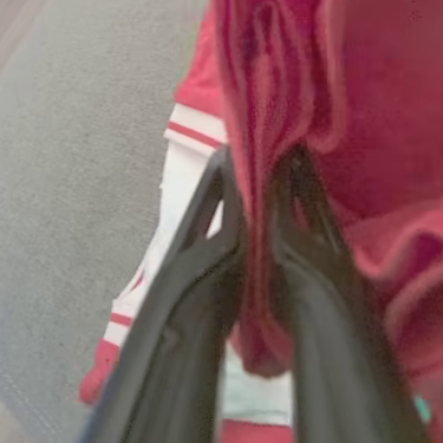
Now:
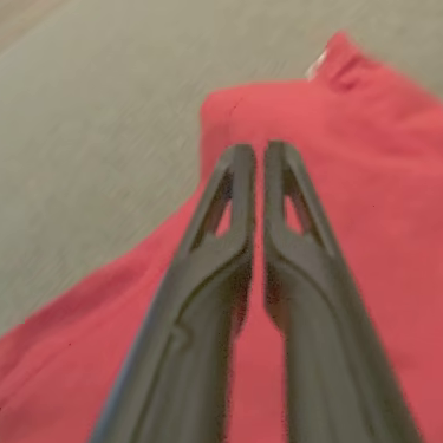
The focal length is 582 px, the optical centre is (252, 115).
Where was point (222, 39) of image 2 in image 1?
[142, 40]
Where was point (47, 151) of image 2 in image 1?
[40, 172]
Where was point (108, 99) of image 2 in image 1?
[72, 117]
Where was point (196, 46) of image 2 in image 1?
[125, 52]
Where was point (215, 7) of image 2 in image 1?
[131, 16]
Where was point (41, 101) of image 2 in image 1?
[22, 136]
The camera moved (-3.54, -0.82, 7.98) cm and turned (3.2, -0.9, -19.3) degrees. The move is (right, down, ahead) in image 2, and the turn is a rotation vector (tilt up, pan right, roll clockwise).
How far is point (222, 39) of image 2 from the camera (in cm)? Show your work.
Match in image 1: (142, 40)
Lens distortion: small
Without the rotation = (142, 40) rotated by (-3.2, 0.9, 19.3) degrees = (177, 42)
Disparity in x = 177 − 222 = -45 px
Pixels from centre = 177 − 252 = -75 px
Depth = (focal length × move right − pixels from centre × move ahead) / disparity = (582 × (-3.54) − (-75) × 7.98) / (-45) = (-2060.28 − (-598.5)) / (-45) = -1461.78 / (-45) = 32.5 cm
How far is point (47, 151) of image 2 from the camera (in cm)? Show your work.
Match in image 1: (40, 172)
Lens distortion: small
Without the rotation = (40, 172) rotated by (-3.2, 0.9, 19.3) degrees = (37, 132)
Disparity in y = 132 − 151 = -19 px
Pixels from centre = 132 − 115 = 17 px
Depth = (focal length × move down − pixels from centre × move ahead) / disparity = (582 × (-0.82) − 17 × 7.98) / (-19) = (-477.24 − 135.66) / (-19) = -612.9 / (-19) = 32.3 cm
